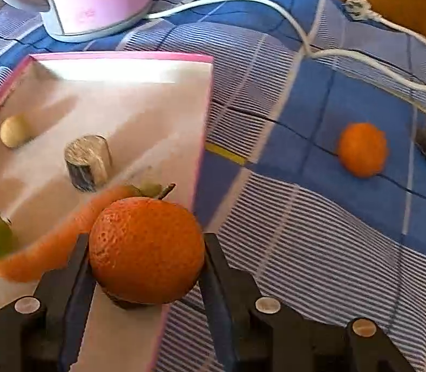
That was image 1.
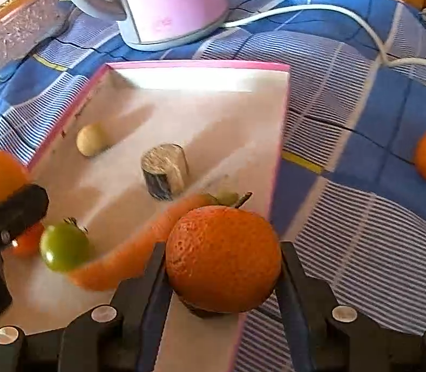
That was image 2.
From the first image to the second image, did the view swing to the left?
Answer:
yes
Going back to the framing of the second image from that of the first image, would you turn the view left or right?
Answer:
left
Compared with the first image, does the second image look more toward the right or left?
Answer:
left
